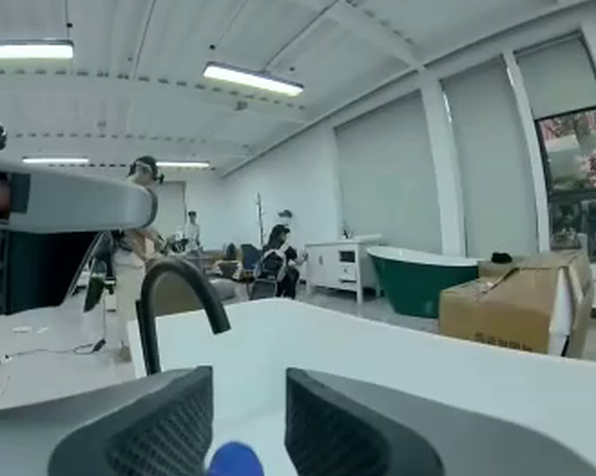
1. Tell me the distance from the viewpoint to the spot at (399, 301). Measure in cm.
Approx. 274.4 cm.
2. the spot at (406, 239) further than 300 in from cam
Nope.
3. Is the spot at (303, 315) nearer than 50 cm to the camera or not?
Nope.
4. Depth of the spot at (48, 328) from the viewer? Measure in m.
Approx. 2.278 m.
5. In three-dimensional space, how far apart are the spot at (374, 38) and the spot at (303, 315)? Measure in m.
Approx. 2.682 m.
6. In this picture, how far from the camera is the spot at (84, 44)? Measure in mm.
Approx. 1828 mm.
